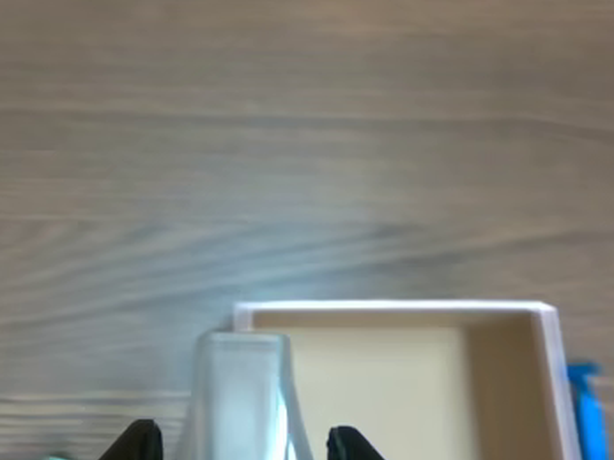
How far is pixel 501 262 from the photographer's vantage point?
1.564ft

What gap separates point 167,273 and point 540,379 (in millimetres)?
252

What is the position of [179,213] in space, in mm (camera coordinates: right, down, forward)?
(-96, -13, 425)

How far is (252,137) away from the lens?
1.500 feet

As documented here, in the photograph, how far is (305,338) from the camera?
0.418 m

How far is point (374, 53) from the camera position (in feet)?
1.666

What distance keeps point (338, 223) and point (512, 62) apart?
23.2 centimetres

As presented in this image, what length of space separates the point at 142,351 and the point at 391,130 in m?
0.268

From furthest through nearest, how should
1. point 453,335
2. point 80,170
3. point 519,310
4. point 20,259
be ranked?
1. point 453,335
2. point 80,170
3. point 20,259
4. point 519,310

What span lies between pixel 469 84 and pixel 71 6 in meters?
0.343

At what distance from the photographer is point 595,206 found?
51.4 centimetres

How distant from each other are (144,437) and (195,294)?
333 mm

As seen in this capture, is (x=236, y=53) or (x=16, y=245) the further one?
(x=236, y=53)

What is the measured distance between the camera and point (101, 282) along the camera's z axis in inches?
15.60

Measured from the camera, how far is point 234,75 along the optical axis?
47.0 cm

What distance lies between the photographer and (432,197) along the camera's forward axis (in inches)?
18.88

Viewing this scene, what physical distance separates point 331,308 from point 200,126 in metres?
0.202

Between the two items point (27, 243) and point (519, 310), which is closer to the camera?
point (519, 310)

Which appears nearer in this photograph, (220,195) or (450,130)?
(220,195)

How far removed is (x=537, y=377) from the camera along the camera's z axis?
0.352 metres

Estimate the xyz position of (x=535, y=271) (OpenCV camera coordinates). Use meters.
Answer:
(0.182, 0.034, 0.481)

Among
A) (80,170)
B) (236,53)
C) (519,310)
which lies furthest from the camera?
(236,53)

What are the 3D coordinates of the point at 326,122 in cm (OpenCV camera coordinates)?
(1.4, -8.7, 47.7)
